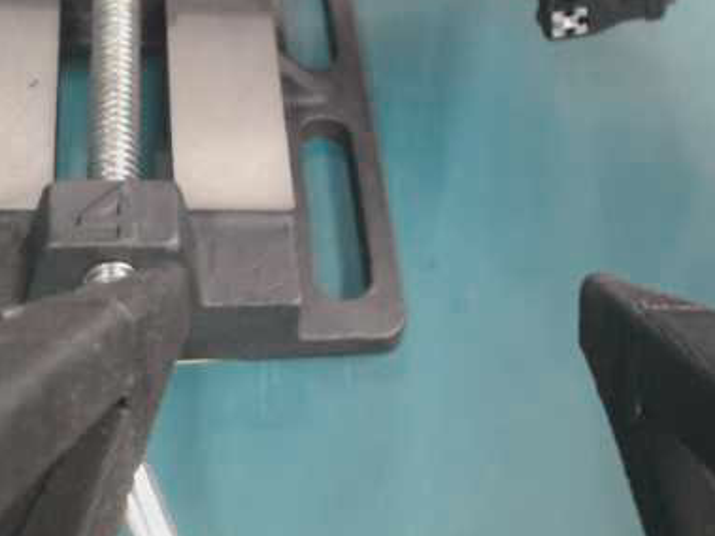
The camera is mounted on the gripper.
Q: Depth-wise, which is further back, the spot at pixel [653, 178] or the spot at pixel [302, 314]? Answer in JSON.
A: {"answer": "spot at pixel [653, 178]"}
Q: Is it more than 30 cm from the camera to the spot at pixel [676, 29]? Answer in JSON.
A: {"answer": true}
Q: Is the spot at pixel [274, 53] more than 20 cm from where the picture was taken? Answer in JSON.
A: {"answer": true}
Q: Give me the depth of the spot at pixel [263, 478]. Measure in cm. Roughly is fine. Answer in JSON.
A: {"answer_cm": 33}
Q: What depth would a depth sensor at the camera report for the spot at pixel [487, 61] in cm? Roughly is fine. Answer in JSON.
A: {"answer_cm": 44}
Q: Based on this photo, what's the distance between the spot at pixel [263, 478] and the spot at pixel [487, 61] in cm? Roughly is fine. Answer in JSON.
A: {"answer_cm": 19}
Q: i need the depth for the spot at pixel [425, 155]
Measure in cm. Roughly is fine. Answer in JSON.
A: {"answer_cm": 40}
Q: The spot at pixel [425, 155] from the spot at pixel [302, 314], distance in cm? Roughly is fine. Answer in JSON.
A: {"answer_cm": 9}
